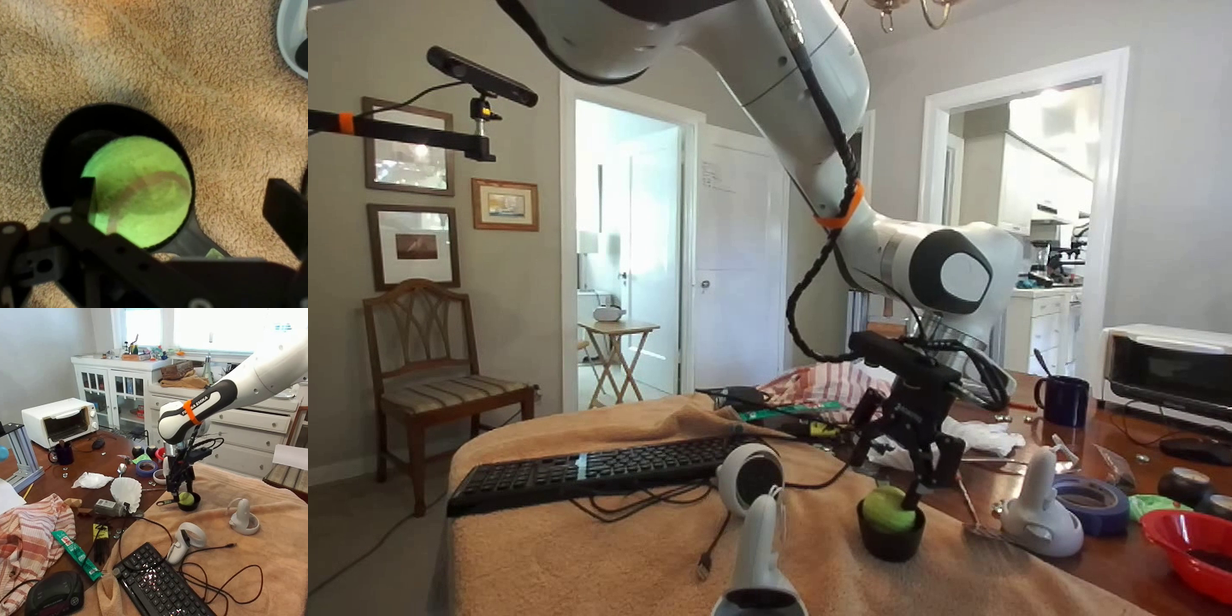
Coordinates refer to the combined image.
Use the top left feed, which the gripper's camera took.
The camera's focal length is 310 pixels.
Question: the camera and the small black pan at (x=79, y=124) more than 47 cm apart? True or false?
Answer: false

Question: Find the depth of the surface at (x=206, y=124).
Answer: Close to 22.8 cm.

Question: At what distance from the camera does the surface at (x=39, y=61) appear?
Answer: Estimated at 19.5 cm.

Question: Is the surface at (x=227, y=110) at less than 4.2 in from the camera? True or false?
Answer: false

